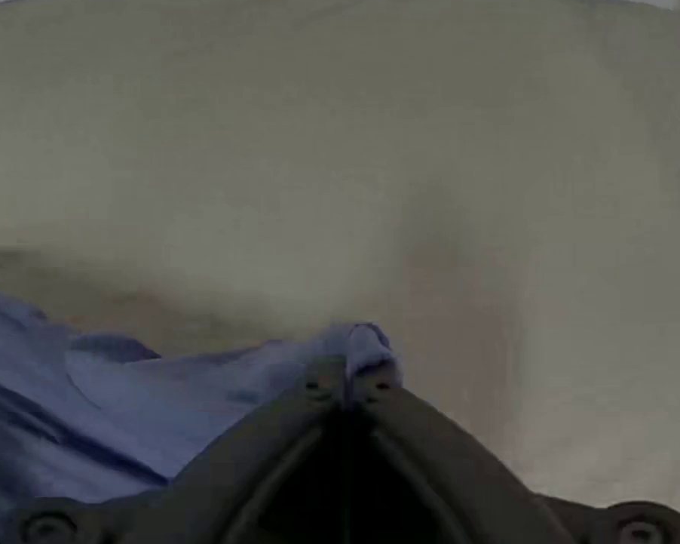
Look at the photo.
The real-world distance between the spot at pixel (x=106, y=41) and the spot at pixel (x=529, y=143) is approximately 67.2 centimetres.
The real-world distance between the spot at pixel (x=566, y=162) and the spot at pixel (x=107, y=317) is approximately 45.5 centimetres.
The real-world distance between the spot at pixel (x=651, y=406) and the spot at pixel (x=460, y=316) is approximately 17.0 centimetres.
